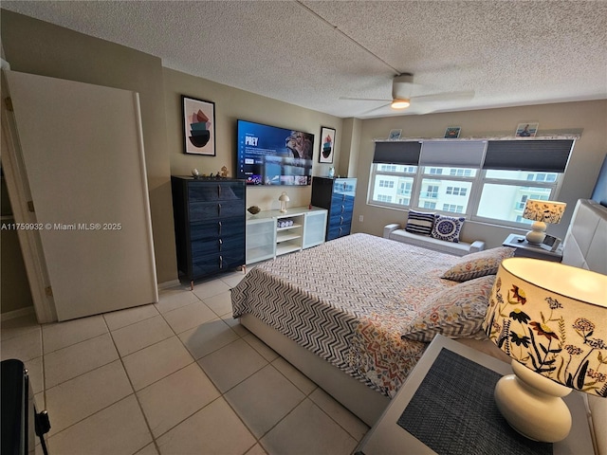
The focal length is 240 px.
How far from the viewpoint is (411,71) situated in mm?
2250

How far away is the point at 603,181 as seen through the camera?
93.0 inches

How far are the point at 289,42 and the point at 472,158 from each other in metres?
3.21

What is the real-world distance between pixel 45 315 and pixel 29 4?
2.33 meters

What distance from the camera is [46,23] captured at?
182 cm

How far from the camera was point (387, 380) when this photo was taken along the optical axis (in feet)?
4.26

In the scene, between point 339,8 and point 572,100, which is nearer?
point 339,8

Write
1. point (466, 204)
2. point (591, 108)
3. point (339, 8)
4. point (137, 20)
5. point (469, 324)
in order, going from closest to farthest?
point (469, 324), point (339, 8), point (137, 20), point (591, 108), point (466, 204)

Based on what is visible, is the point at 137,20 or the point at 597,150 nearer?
the point at 137,20

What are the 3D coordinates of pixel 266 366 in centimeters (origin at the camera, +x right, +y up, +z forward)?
(-28, -106, 185)

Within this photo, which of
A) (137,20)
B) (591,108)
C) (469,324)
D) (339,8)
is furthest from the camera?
(591,108)

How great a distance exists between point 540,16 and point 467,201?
9.46ft

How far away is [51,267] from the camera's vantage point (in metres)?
2.01

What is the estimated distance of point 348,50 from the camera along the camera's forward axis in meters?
1.93

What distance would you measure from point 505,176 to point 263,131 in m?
3.54

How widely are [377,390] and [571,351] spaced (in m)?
1.01

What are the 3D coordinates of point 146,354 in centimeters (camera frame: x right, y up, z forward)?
(-122, -98, 189)

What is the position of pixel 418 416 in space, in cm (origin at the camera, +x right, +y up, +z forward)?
(38, -62, 80)

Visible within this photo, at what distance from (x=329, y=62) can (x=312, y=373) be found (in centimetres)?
256

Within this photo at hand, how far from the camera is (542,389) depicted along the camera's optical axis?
712 mm

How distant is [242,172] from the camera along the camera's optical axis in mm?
3393

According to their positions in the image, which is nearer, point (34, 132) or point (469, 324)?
point (469, 324)

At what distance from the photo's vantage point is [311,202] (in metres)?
4.59
